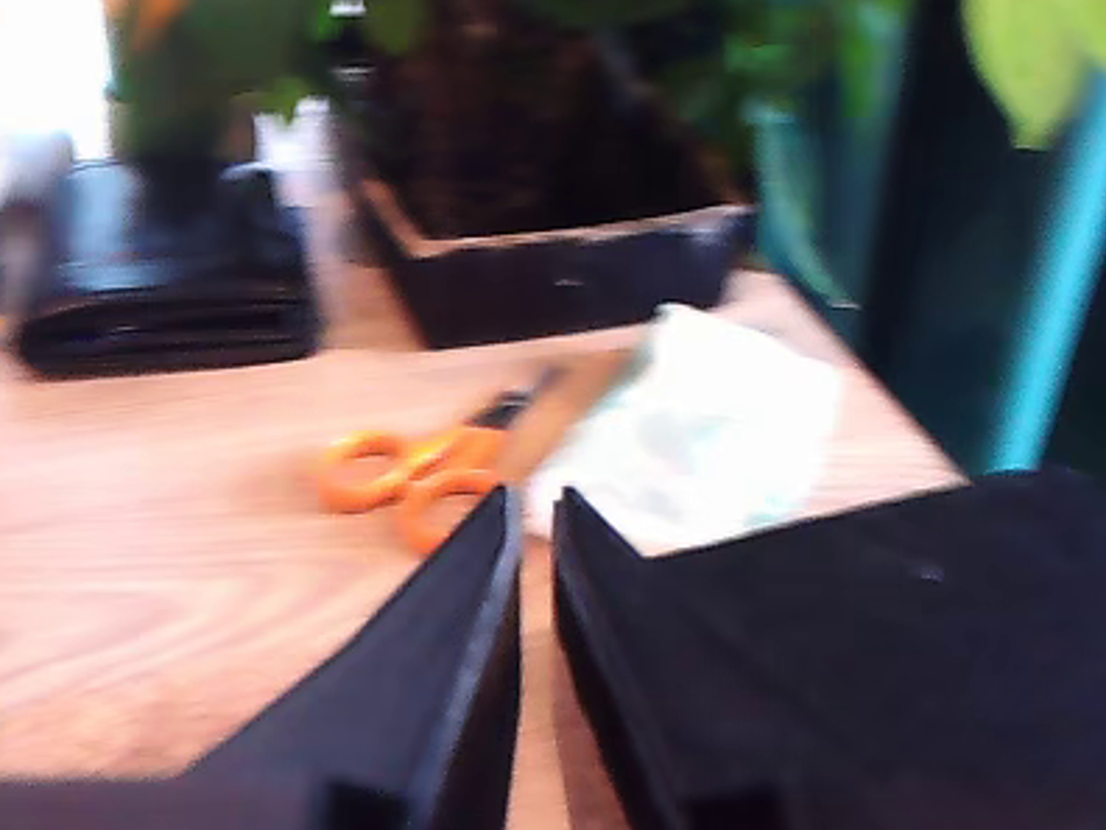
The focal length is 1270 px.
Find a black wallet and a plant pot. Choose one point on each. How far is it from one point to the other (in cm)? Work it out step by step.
Black wallet: at (171, 266), depth ≈ 41.7 cm
Plant pot: at (506, 286), depth ≈ 41.7 cm
Offset in the image plane ≈ 11.0 cm
Depth offset = 41.7 - 41.7 = 0.0 cm
Straight-line distance = sqrt(offset in the image plane^2 + depth offset^2) = sqrt(11.0^2 + 0.0^2) = 11.0 cm
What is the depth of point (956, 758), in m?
0.250
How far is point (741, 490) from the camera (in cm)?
33.2
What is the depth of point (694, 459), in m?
0.336
